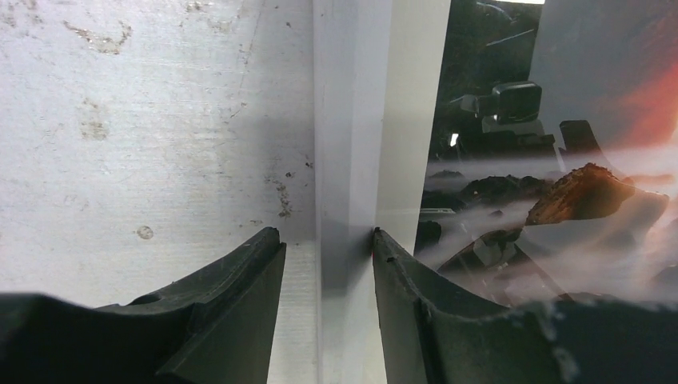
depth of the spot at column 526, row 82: 14 centimeters
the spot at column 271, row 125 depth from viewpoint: 13 centimeters
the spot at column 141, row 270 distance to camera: 16 centimeters
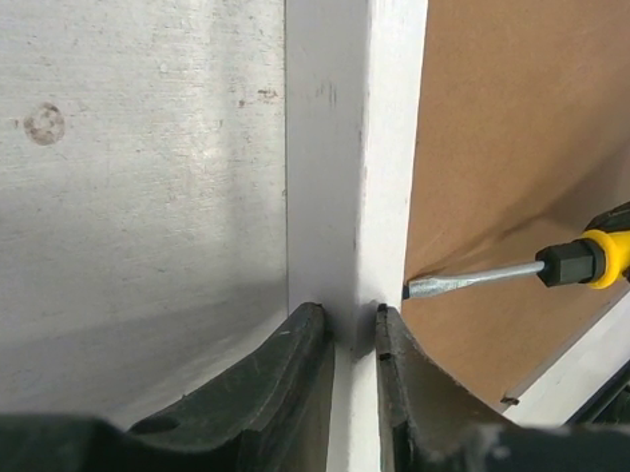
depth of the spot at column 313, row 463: 11 centimeters
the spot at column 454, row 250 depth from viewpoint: 19 centimeters
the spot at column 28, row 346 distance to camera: 11 centimeters
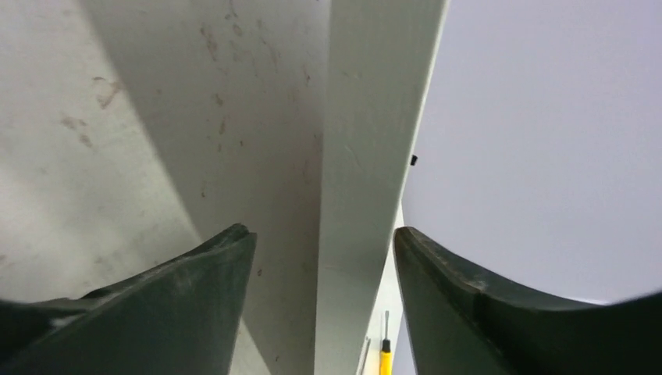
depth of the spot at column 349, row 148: 10 centimeters
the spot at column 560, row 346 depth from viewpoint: 5 centimeters
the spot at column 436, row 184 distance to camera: 75 centimeters
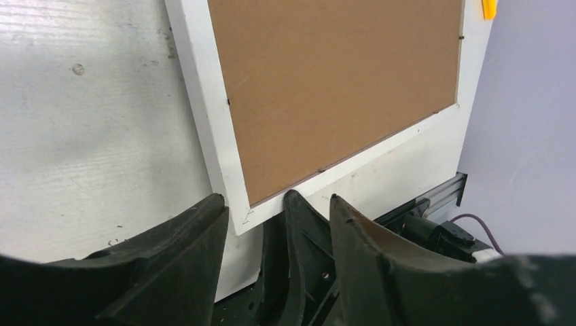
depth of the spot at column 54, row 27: 17 centimeters
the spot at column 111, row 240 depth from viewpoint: 23 centimeters
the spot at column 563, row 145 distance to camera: 59 centimeters
